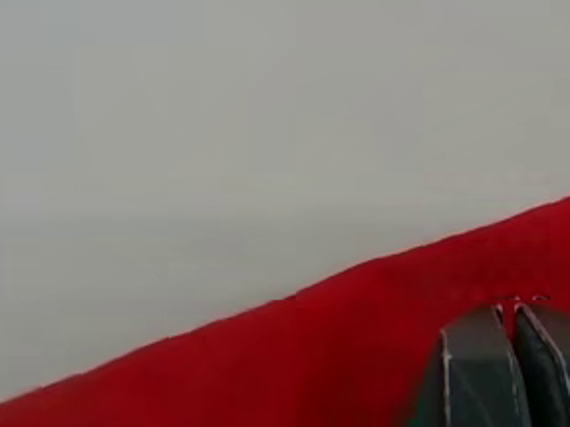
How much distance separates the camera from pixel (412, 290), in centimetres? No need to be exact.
10 cm
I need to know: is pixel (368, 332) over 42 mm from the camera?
Yes
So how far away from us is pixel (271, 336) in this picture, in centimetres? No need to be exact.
9 cm
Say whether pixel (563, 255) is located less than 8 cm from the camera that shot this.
No
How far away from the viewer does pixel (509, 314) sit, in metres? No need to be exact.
0.10 m
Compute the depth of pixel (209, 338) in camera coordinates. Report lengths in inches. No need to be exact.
4 in
